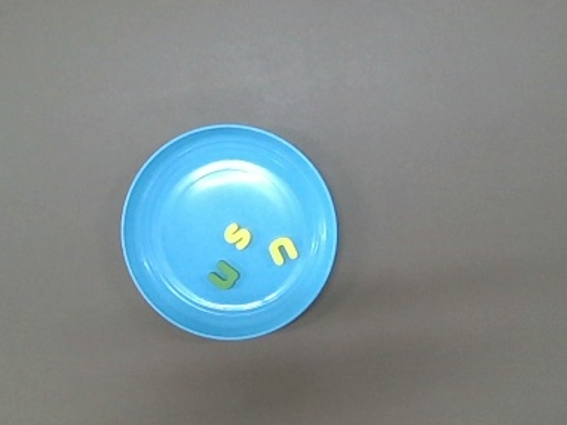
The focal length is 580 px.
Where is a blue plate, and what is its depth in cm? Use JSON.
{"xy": [229, 220], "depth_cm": 54.4}
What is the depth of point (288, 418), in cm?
56.6
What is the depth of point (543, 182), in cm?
53.5
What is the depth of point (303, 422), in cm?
56.5
